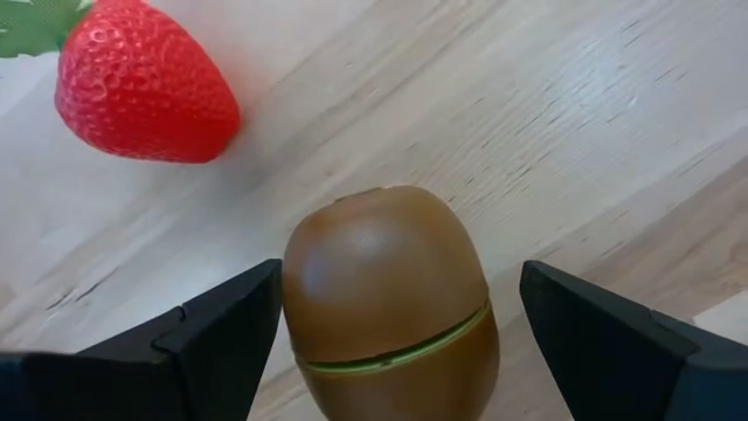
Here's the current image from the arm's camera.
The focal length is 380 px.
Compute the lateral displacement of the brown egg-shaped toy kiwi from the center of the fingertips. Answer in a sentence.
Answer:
The side-to-side move that centers the gripper on the brown egg-shaped toy kiwi is 0.007 m left.
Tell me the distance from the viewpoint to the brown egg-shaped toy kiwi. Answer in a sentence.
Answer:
From the viewpoint of this photo, the brown egg-shaped toy kiwi is 0.084 m away.
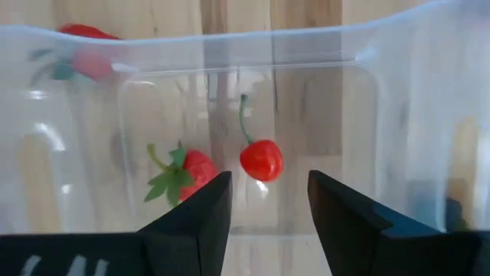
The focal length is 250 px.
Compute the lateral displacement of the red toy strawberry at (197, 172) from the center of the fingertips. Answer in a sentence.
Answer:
The side-to-side move that centers the gripper on the red toy strawberry at (197, 172) is 0.046 m left.
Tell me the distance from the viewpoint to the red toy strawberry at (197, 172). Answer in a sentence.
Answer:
From the viewpoint of this photo, the red toy strawberry at (197, 172) is 0.166 m away.
